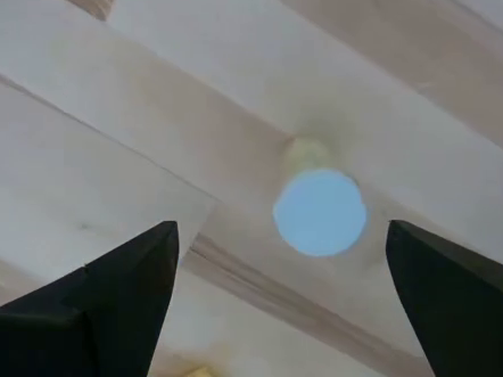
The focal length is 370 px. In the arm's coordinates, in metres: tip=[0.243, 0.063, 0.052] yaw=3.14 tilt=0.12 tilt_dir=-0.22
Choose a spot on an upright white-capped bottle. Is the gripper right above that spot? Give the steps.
Upright white-capped bottle: pixel (320, 209)
Where the gripper would land: (286, 235)
Gap right in the picture ≈ 0.009 m
Gap up in the picture ≈ 0.008 m
Picture right, in the arm's axes = (cos(yaw), sin(yaw)) = (cos(3.14), sin(3.14)) = (-1.000, 0.002)
Picture up, in the arm's axes = (-sin(yaw), cos(yaw)) = (-0.002, -1.000)
Move = gap right × picture right + gap up × picture up = 0.009 × (-1.000, 0.002) + 0.008 × (-0.002, -1.000) = (-0.009, -0.008) m
Target = tip + move = (0.243, 0.063) + (-0.009, -0.008) = (0.234, 0.055) m
Distance to move = √((-0.009)² + (-0.008)²) = 0.012 m
Lined up (within 0.02 m)? 0.012 < 0.02, so yes
